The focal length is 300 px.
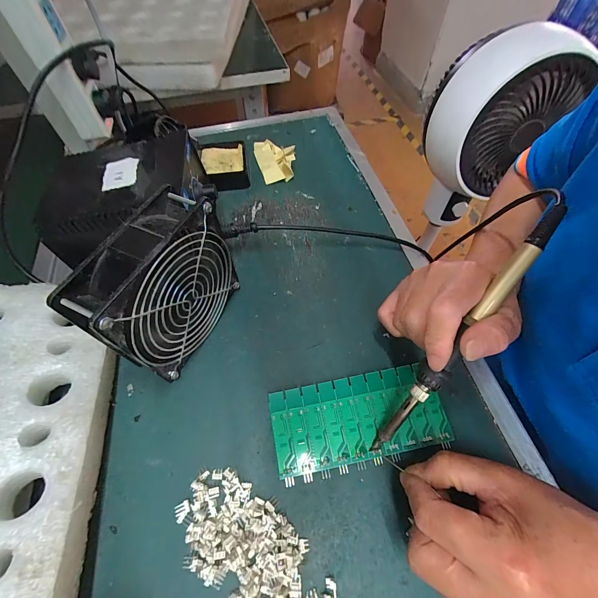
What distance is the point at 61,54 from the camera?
321 millimetres

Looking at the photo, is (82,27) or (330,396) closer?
(330,396)

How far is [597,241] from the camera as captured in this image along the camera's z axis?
0.676ft

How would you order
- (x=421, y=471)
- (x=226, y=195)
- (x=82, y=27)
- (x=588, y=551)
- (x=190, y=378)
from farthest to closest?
(x=82, y=27) → (x=226, y=195) → (x=190, y=378) → (x=421, y=471) → (x=588, y=551)

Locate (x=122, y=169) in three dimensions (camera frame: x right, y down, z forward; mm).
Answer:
(-168, -123, 286)

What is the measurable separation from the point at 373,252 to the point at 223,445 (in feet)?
0.811

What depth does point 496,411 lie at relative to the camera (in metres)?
0.251

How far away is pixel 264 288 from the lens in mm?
321

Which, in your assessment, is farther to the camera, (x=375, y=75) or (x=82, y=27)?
(x=375, y=75)

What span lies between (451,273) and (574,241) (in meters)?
0.098

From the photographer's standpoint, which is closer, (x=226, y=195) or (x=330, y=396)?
(x=330, y=396)

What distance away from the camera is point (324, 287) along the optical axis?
320 millimetres

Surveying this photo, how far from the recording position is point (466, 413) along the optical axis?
25.6 centimetres

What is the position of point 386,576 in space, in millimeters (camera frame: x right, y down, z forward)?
(59, 186, 201)

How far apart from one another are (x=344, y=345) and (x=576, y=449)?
19.0 cm

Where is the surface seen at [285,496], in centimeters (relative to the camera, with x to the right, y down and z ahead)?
(-1.0, 14.8, 22.4)

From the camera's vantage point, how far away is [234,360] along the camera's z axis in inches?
11.07

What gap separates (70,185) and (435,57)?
212.8 centimetres

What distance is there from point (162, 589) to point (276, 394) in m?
0.144

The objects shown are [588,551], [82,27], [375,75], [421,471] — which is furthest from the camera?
[375,75]

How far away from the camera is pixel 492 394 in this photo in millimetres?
256

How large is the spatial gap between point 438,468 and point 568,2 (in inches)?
108.80

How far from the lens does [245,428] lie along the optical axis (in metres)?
0.250
